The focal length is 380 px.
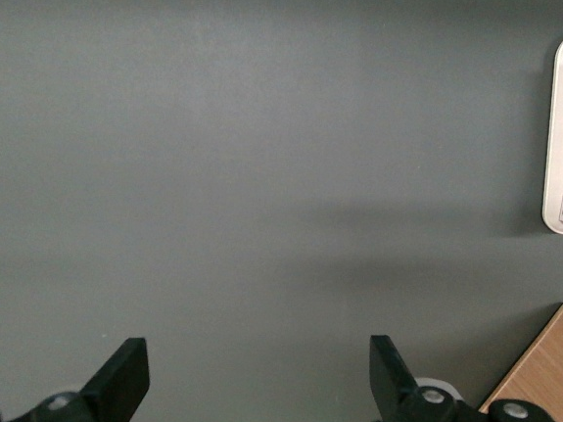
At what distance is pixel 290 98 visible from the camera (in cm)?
51.0

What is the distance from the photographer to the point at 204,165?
1.765ft

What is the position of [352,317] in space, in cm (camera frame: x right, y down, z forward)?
(11.0, 16.4, 57.9)

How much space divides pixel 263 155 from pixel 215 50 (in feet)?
0.49

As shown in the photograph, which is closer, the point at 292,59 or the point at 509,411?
the point at 509,411

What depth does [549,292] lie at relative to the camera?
21.68 inches

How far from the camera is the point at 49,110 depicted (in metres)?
0.53

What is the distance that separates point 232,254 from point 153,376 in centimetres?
26.2

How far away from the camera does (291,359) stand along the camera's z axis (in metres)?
0.60

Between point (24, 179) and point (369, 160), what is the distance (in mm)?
501

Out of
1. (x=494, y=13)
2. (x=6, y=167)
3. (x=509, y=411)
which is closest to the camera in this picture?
(x=509, y=411)

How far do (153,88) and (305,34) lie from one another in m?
0.22

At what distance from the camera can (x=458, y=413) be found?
98 mm

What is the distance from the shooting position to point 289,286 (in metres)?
0.57

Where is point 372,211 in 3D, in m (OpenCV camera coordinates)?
(0.129, 0.000, 0.539)

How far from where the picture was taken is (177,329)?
603mm

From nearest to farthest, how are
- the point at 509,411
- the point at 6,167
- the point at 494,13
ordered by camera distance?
the point at 509,411 → the point at 494,13 → the point at 6,167

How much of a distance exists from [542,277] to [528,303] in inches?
1.72

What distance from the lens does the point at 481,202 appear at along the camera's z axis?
0.53 m

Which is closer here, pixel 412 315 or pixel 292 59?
pixel 292 59

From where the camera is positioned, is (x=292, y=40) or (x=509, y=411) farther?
(x=292, y=40)

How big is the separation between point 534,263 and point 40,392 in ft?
2.70

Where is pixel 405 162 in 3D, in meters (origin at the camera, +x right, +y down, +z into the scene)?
(0.170, -0.067, 0.520)
